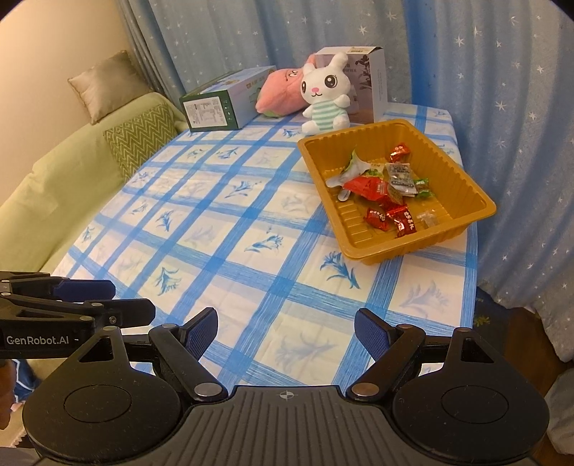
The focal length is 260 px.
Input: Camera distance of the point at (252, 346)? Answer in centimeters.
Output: about 29.7cm
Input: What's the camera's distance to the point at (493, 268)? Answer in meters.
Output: about 0.823m
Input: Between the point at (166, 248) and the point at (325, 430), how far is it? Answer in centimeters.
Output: about 45.5cm
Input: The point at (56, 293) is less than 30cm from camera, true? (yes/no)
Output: yes
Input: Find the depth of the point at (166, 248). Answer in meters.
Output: about 0.442m
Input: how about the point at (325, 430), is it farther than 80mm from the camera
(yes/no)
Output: no
